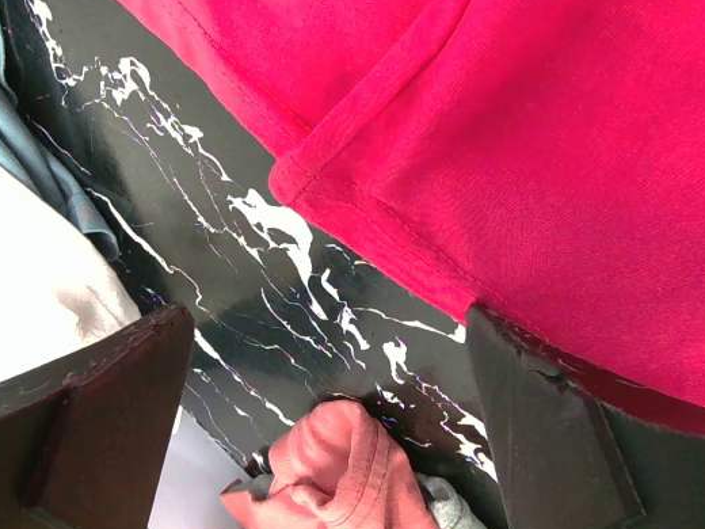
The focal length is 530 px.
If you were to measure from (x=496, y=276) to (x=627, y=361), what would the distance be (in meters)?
0.036

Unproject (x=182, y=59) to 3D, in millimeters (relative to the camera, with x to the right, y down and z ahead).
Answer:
(-53, -64, 160)

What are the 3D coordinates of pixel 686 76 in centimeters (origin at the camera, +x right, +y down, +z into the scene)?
(5.7, -3.2, 9.0)

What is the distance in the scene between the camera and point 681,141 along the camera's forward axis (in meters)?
0.096

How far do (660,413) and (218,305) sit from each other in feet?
0.675

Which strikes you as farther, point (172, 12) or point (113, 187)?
point (113, 187)

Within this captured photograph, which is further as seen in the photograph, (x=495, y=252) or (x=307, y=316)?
(x=307, y=316)

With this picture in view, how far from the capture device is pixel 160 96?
0.614 feet

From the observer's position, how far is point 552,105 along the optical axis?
10.4cm

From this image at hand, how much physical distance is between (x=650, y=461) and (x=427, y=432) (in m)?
0.146

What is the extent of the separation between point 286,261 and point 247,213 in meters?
0.023

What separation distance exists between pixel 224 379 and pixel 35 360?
0.316 feet

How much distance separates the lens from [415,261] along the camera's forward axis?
14.5cm

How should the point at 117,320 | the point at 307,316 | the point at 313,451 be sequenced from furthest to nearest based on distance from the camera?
the point at 117,320, the point at 313,451, the point at 307,316

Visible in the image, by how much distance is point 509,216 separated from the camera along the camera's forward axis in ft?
0.402

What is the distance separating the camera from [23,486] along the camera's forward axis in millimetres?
68

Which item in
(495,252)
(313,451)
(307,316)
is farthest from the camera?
(313,451)

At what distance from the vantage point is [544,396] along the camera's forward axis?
9.8 centimetres

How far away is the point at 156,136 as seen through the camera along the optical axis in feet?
0.668

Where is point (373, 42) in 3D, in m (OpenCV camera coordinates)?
(0.005, -0.051, 0.120)

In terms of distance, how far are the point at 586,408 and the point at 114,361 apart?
0.082 m

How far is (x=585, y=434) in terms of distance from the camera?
83 mm

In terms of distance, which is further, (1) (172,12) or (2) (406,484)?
(2) (406,484)
